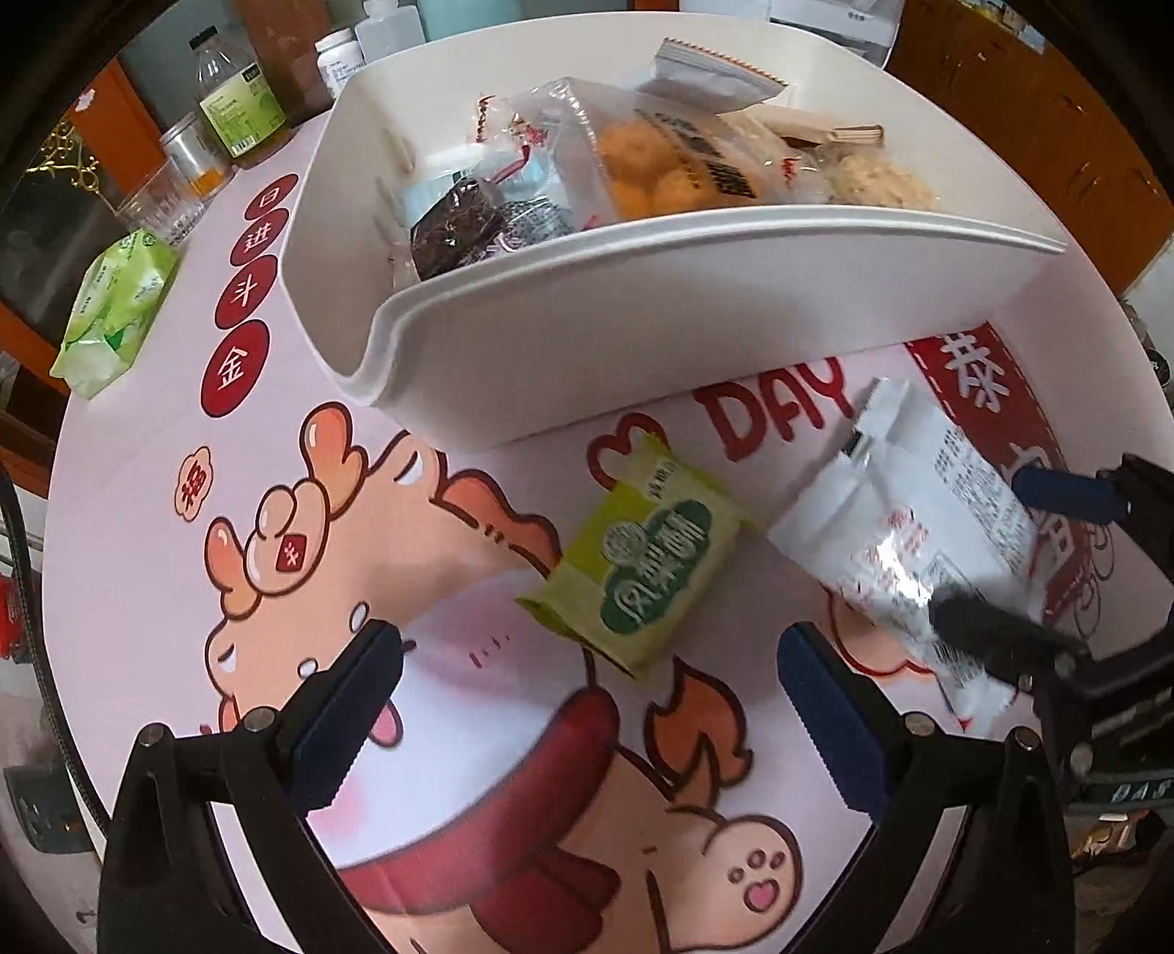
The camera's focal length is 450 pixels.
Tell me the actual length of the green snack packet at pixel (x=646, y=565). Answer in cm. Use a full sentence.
The actual length of the green snack packet at pixel (x=646, y=565) is close to 6.2 centimeters.

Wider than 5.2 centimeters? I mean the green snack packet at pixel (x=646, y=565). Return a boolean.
false

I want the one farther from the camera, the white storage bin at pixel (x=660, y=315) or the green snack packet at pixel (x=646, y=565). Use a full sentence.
Between the white storage bin at pixel (x=660, y=315) and the green snack packet at pixel (x=646, y=565), the greater distance from the camera belongs to the green snack packet.

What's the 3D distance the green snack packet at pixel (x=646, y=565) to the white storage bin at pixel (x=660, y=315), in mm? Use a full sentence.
The segment joining the green snack packet at pixel (x=646, y=565) and the white storage bin at pixel (x=660, y=315) has a length of 66 millimeters.

